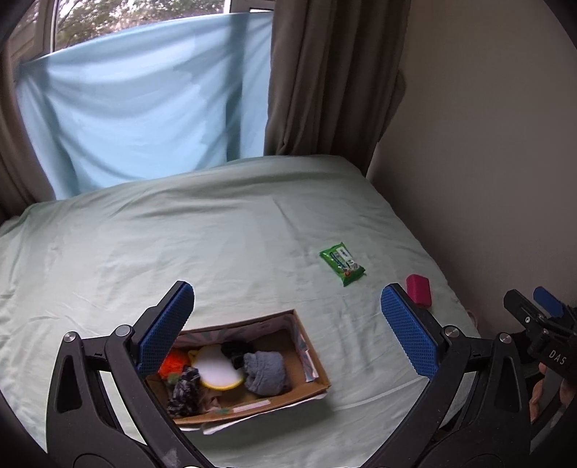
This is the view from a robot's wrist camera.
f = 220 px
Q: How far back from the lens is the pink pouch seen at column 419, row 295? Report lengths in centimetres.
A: The distance from the camera to the pink pouch seen at column 419, row 295 is 49.5 cm.
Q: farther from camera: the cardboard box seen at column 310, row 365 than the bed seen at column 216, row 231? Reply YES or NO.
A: NO.
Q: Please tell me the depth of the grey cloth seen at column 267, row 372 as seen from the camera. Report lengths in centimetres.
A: The camera sees the grey cloth seen at column 267, row 372 at a depth of 32.1 cm.
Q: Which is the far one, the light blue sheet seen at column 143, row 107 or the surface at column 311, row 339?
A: Of the pair the light blue sheet seen at column 143, row 107 and the surface at column 311, row 339, the one farther out is the light blue sheet seen at column 143, row 107.
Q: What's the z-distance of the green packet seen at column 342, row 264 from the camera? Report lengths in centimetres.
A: In this image, the depth of the green packet seen at column 342, row 264 is roughly 56.7 cm.
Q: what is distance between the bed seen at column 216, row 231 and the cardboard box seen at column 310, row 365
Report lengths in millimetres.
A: The bed seen at column 216, row 231 and the cardboard box seen at column 310, row 365 are 453 mm apart.
